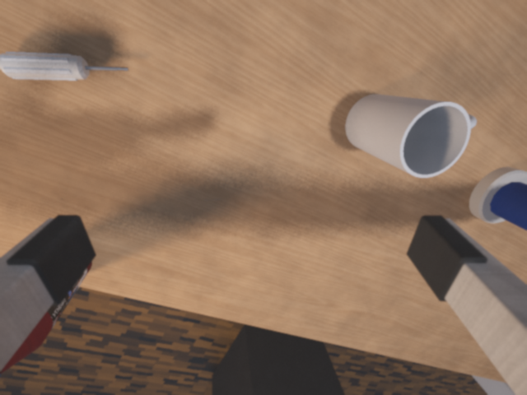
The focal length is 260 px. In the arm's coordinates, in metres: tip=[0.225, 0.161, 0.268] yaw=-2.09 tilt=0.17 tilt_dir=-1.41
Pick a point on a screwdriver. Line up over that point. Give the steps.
Screwdriver: at (48, 66)
Spot straight below the gripper: (226, 120)
Offset right in the image ≈ -0.160 m
Offset up in the image ≈ 0.052 m
Image right, in the arm's axes = (cos(yaw), sin(yaw)) = (cos(-2.09), sin(-2.09)) = (-0.496, -0.868)
Image up, in the arm's axes = (-sin(yaw), cos(yaw)) = (0.868, -0.496)
Move = offset right × image right + offset up × image up = -0.160 × (-0.496, -0.868) + 0.052 × (0.868, -0.496) = (0.124, 0.113) m
Goal = tip + move = (0.225, 0.161) + (0.124, 0.113) = (0.349, 0.274) m
Distance to move = √(0.124² + 0.113²) = 0.168 m
Lined up before the move (within 0.02 m)? 0.168 ≥ 0.02, so no
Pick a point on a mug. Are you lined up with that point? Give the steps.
Mug: at (424, 141)
Spot straight below the gripper: (226, 120)
Offset right in the image ≈ 0.213 m
Offset up in the image ≈ -0.013 m
Image right, in the arm's axes = (cos(yaw), sin(yaw)) = (cos(-2.09), sin(-2.09)) = (-0.496, -0.868)
Image up, in the arm's axes = (-sin(yaw), cos(yaw)) = (0.868, -0.496)
Move = offset right × image right + offset up × image up = 0.213 × (-0.496, -0.868) + (-0.013) × (0.868, -0.496) = (-0.117, -0.178) m
Goal = tip + move = (0.225, 0.161) + (-0.117, -0.178) = (0.108, -0.017) m
Distance to move = √((-0.117)² + (-0.178)²) = 0.213 m
Lined up (within 0.02 m)? 0.213 ≥ 0.02, so no
